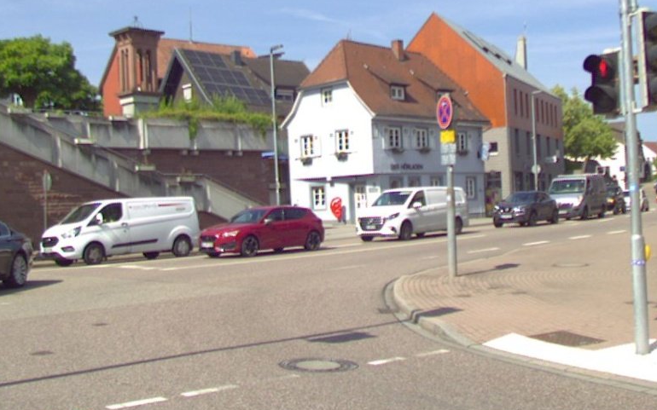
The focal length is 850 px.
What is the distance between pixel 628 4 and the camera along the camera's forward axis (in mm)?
8424

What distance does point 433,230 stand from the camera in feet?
103

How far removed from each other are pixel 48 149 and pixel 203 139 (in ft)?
29.8

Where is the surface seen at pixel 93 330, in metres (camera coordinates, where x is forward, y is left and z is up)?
(10.97, 3.07, -1.58)

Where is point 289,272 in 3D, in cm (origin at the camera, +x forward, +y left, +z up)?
(2007, 93, -155)

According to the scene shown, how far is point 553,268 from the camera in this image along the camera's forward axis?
1864cm

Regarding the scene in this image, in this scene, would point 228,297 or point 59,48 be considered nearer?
point 228,297

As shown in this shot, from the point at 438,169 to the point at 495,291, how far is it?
35.3 meters

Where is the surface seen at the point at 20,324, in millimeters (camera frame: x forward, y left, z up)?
(11701, 4293, -1615)

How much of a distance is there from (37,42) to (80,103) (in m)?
9.15

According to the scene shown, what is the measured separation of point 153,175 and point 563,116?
5639cm

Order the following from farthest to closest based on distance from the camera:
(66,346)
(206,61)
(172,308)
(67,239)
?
(206,61)
(67,239)
(172,308)
(66,346)

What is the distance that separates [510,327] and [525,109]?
56.3m

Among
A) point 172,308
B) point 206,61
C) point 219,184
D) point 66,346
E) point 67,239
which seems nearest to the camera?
point 66,346

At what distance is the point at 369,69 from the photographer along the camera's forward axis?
159ft

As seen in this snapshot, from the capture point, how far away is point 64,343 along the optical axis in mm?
9952

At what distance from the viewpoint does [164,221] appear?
2725 centimetres

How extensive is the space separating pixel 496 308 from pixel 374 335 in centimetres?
212

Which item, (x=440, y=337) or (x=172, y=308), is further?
(x=172, y=308)

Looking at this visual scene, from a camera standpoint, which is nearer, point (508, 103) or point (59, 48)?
point (59, 48)

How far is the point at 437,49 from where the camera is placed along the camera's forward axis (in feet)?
201

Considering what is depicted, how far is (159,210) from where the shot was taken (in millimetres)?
27197

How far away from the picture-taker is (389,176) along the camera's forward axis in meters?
46.0
